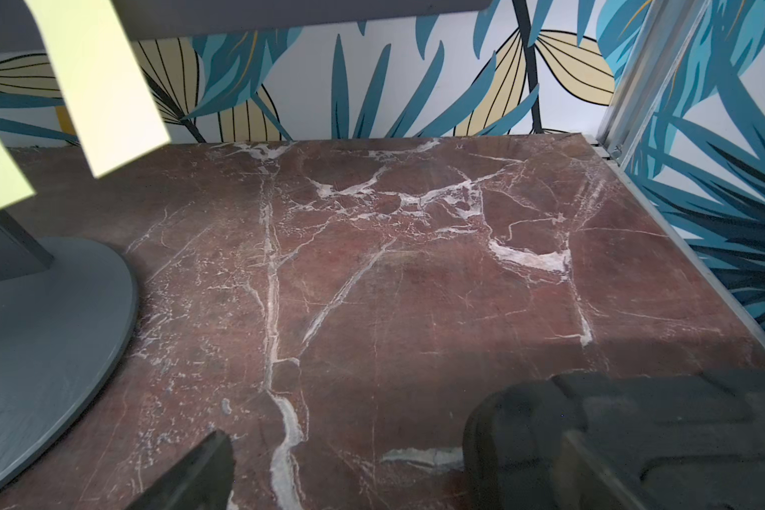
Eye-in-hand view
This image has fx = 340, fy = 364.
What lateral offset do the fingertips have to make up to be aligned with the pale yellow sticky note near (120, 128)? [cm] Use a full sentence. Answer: The left/right displacement of the pale yellow sticky note near (120, 128) relative to the tool tip is 6.7 cm to the left.
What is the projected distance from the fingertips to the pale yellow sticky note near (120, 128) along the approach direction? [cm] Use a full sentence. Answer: Ignoring sideways offset, the pale yellow sticky note near (120, 128) is ahead of the fingertips along the approach axis by 2.3 cm.
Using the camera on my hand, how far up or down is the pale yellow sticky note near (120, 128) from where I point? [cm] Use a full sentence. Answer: Seen from the wrist camera, the pale yellow sticky note near (120, 128) sits off the gripper axis vertically, at 7.7 cm up.
